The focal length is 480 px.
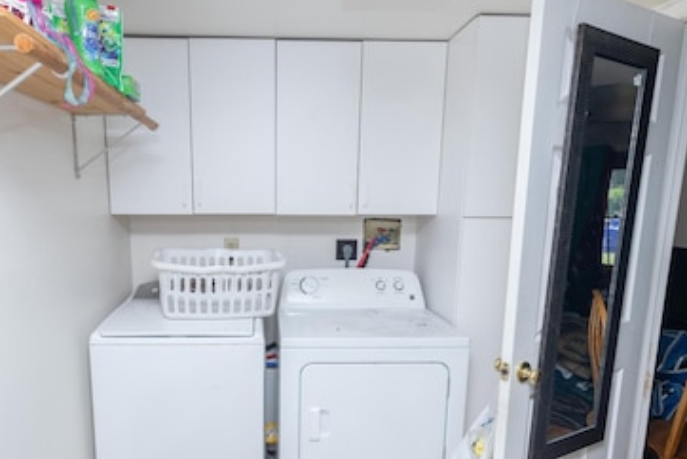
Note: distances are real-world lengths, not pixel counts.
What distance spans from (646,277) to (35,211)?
2.08 metres

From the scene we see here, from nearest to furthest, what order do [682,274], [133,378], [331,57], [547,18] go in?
[547,18], [133,378], [331,57], [682,274]

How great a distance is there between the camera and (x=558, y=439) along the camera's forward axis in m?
1.56

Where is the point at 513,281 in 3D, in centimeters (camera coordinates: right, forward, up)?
(48, 146, -16)

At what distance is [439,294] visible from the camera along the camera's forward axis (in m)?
2.26

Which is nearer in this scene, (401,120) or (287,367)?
(287,367)

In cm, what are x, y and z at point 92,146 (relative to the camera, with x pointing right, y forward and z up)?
(-105, 190, 33)

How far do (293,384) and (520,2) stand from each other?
1.63 meters

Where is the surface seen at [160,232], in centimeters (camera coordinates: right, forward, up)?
(-97, 241, -2)

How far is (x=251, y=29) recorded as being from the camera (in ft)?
6.80

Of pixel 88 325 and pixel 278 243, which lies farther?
pixel 278 243

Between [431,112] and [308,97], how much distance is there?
560mm

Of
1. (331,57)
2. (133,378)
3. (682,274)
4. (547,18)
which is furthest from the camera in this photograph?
(682,274)

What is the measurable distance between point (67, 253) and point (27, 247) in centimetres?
30

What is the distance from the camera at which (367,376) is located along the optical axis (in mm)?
1776

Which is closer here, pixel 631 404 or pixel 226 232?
pixel 631 404

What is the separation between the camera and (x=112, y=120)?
6.76 feet

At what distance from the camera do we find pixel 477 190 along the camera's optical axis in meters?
2.06

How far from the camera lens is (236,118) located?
7.08 ft

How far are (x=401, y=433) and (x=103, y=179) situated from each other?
5.44 ft

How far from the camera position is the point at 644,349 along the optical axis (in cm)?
190

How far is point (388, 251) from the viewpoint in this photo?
2.60m

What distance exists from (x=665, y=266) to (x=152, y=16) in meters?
2.14
